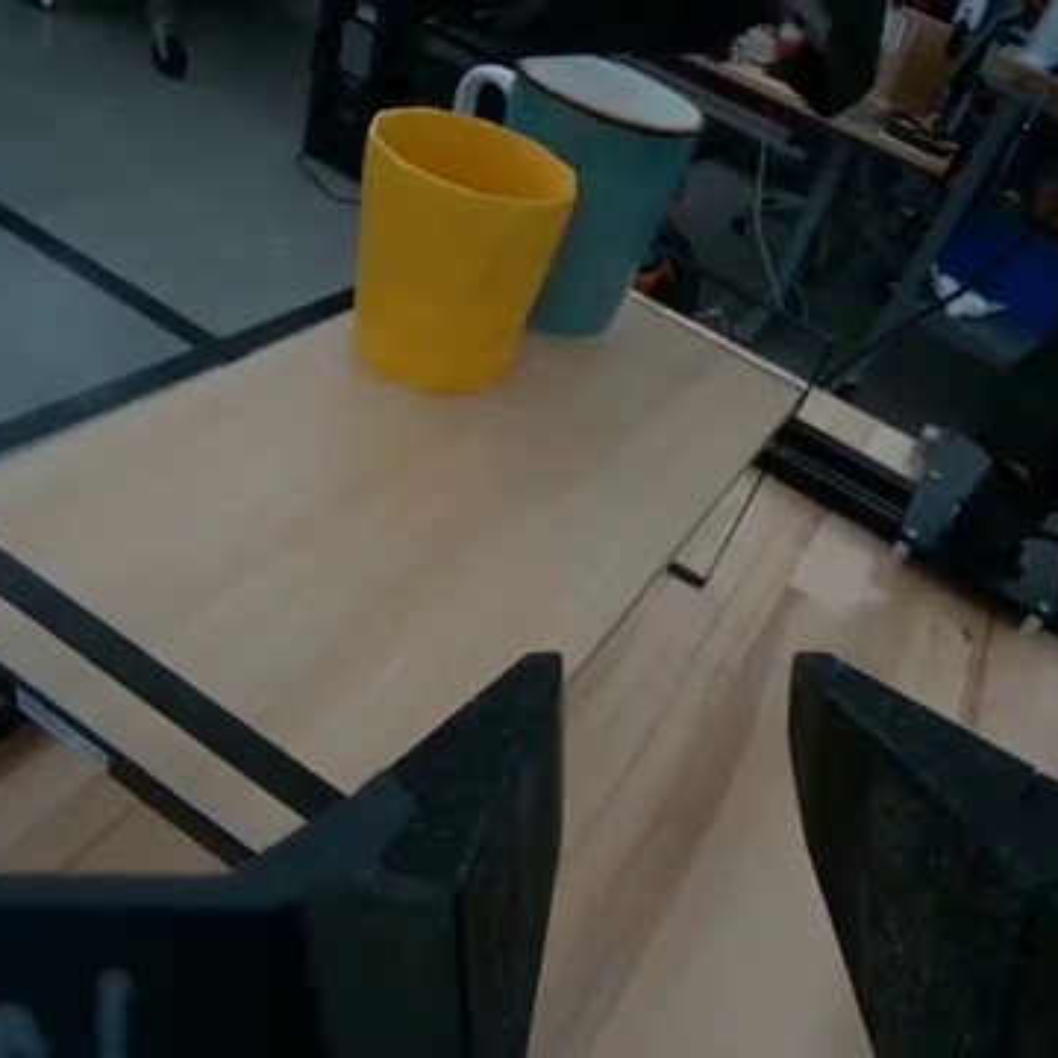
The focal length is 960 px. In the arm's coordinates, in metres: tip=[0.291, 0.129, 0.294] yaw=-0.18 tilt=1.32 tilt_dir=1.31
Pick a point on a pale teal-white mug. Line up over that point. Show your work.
Pale teal-white mug: at (586, 104)
Spot straight below the gripper: below the image
Offset right in the image ~ -0.016 m
Offset up in the image ~ 0.378 m
Image right, in the arm's axes = (cos(yaw), sin(yaw)) = (cos(-0.18), sin(-0.18)) = (0.984, -0.179)
Image up, in the arm's axes = (-sin(yaw), cos(yaw)) = (0.179, 0.984)
Move = offset right * image right + offset up * image up = -0.016 * (0.984, -0.179) + 0.378 * (0.179, 0.984) = (0.052, 0.375) m
New position = tip + move = (0.291, 0.129) + (0.052, 0.375) = (0.343, 0.504) m
Distance to move = sqrt(0.052**2 + 0.375**2) = 0.379 m
Lined up before the move (within 0.02 m)? 0.379 >= 0.02, so no
